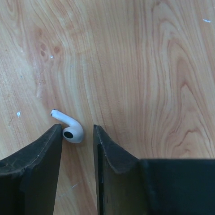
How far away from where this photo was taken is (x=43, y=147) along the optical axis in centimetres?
9.3

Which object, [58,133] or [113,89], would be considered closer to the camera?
[58,133]

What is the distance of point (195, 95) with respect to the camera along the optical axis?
17.3 centimetres

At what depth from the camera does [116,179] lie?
4.5cm

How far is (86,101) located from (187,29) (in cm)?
10.5

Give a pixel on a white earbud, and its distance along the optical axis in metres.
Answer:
(69,127), 0.148 metres

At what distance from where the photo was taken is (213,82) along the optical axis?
0.176 meters

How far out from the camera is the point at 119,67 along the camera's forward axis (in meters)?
0.158

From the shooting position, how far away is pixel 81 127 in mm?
151

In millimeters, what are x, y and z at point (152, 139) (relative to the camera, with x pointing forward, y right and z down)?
(166, 37, 27)

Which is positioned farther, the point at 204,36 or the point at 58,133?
the point at 204,36

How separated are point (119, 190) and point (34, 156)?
0.155 ft

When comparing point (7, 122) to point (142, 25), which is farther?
point (142, 25)

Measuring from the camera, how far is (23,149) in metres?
0.091

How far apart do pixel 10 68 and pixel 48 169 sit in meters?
0.089

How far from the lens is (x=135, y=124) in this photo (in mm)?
163

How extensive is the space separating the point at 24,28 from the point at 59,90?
0.055m

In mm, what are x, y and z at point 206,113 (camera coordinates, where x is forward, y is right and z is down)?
(175, 84, 5)
